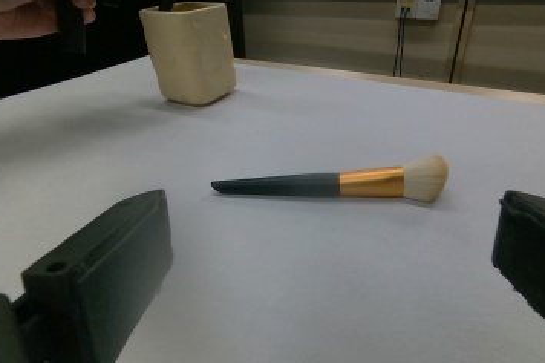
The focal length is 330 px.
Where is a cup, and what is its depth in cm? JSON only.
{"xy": [187, 35], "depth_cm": 36.5}
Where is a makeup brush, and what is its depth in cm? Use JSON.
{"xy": [412, 181], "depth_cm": 23.5}
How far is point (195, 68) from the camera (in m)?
0.39
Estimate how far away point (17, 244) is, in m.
0.22
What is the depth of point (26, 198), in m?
0.27
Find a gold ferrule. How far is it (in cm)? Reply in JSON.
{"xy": [369, 183], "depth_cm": 24.1}
